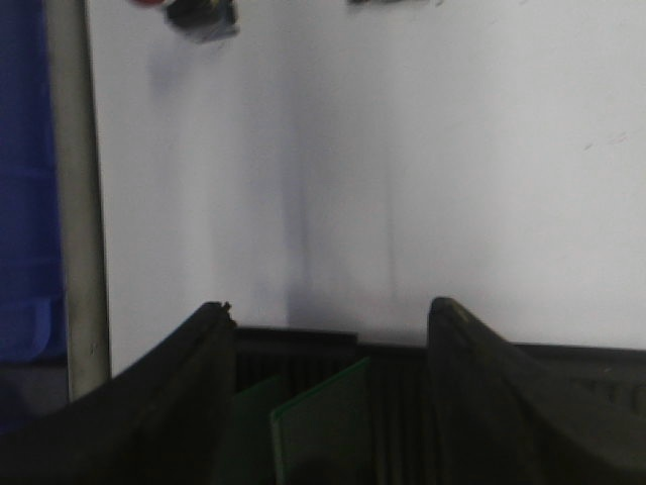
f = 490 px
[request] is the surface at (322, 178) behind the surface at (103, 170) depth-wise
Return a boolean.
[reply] False
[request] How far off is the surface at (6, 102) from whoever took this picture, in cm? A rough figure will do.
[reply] 33 cm.
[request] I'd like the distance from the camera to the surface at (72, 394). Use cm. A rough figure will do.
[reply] 36 cm.
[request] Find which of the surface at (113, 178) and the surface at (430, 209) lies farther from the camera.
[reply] The surface at (113, 178).
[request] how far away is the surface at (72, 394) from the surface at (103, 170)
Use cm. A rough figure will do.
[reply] 17 cm.
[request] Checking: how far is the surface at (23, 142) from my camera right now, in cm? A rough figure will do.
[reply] 34 cm.
